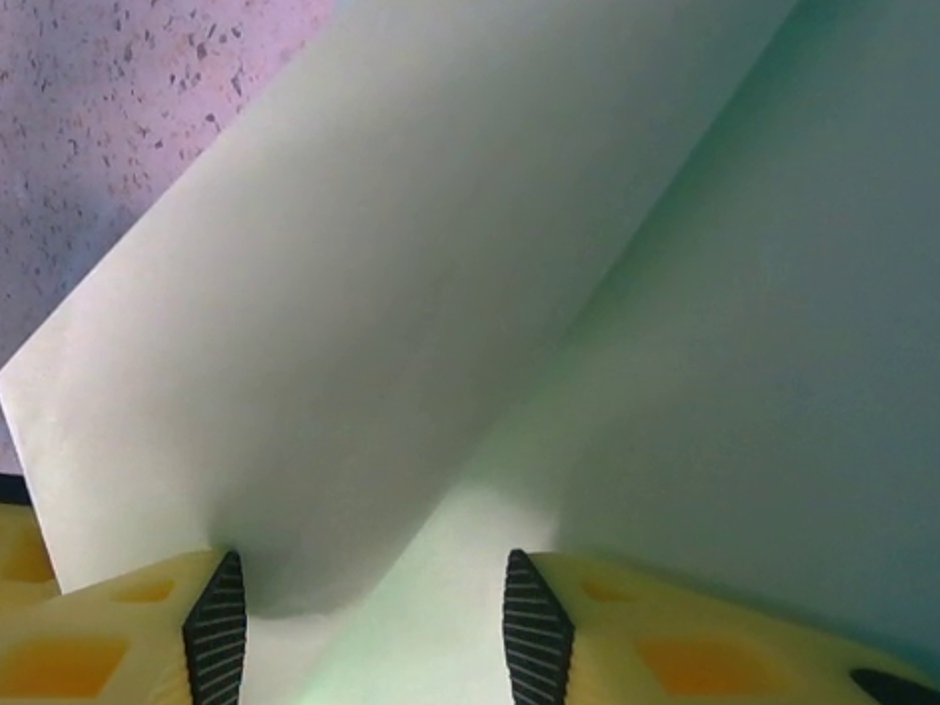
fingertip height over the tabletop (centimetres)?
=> Roughly 1.8 centimetres
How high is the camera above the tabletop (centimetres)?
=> Roughly 7.4 centimetres
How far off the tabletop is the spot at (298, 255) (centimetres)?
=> Roughly 2.3 centimetres
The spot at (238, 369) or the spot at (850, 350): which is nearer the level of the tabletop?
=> The spot at (850, 350)
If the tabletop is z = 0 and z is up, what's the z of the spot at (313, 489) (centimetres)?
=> Roughly 1.9 centimetres
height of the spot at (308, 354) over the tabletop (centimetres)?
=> Roughly 2.2 centimetres
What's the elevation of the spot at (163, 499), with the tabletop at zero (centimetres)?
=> Roughly 3.2 centimetres
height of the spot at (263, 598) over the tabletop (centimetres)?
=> Roughly 2.2 centimetres
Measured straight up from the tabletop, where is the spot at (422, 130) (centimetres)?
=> Roughly 1.6 centimetres
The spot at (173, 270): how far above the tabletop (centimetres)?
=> Roughly 3.1 centimetres
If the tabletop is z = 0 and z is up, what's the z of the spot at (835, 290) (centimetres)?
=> Roughly 0.0 centimetres
